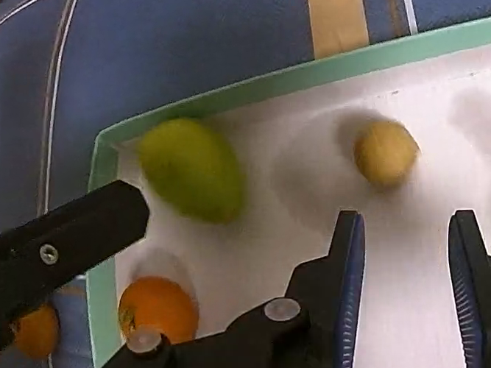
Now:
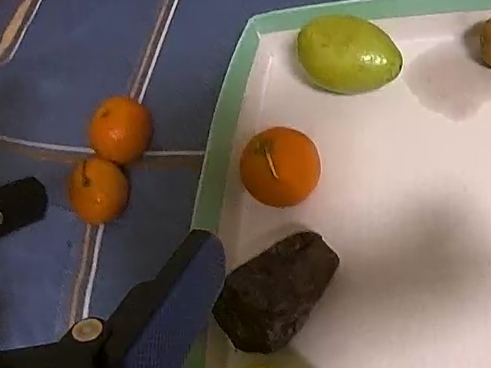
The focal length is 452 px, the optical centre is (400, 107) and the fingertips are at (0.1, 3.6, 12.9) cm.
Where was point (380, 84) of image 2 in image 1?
[234, 217]
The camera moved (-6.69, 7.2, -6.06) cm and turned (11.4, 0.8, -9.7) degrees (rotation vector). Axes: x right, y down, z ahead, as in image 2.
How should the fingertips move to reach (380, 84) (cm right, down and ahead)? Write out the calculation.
Match in image 1: (234, 217)
Lens distortion: significant, but it mostly cancels in the depth
With the camera's turn undone = (234, 217) rotated by (-11.4, -0.8, 9.7) degrees = (190, 286)
Parallax in y = 286 - 84 = 202 px
Pixels from centre = 286 - 107 = 179 px
Depth = (focal length * move down - pixels from centre * move ahead) / parallax = (452 * 7.2 - 179 * (-6.06)) / 202 = (3254.4 - (-1084.74)) / 202 = 4339.14 / 202 = 21.5 cm
Right of the camera = (x - centre x) * depth / focal length = (380 - 400) * 21.5 / 452 = -1.0 cm
Down from the camera = (y - centre y) * depth / focal length = (84 - 107) * 21.5 / 452 = -1.1 cm
Offset = (right, down, depth) - fingertips = (-1.0, -1.1, 21.5) - (0.1, 3.6, 12.9) = (-1.1, -4.7, 8.6) cm
Between the fingers? no
